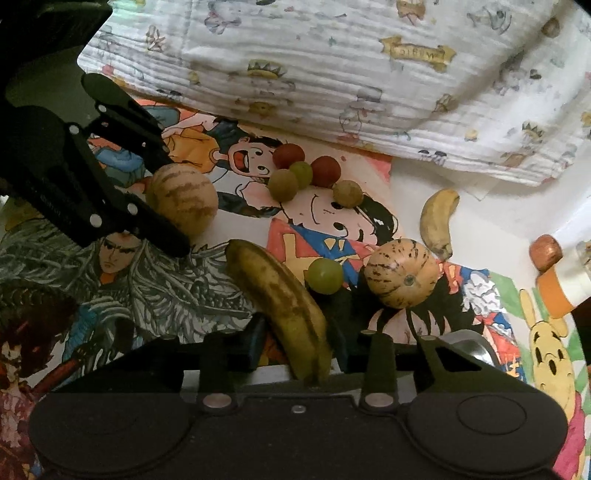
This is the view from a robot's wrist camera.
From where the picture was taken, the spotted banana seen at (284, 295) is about 14.9 cm away.
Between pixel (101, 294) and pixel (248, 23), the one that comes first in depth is pixel (101, 294).
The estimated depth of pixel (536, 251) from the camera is 34.0 cm.
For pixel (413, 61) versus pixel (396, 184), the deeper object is pixel (396, 184).
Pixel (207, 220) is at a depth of 17.2 cm.
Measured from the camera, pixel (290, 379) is 13.6 cm away.
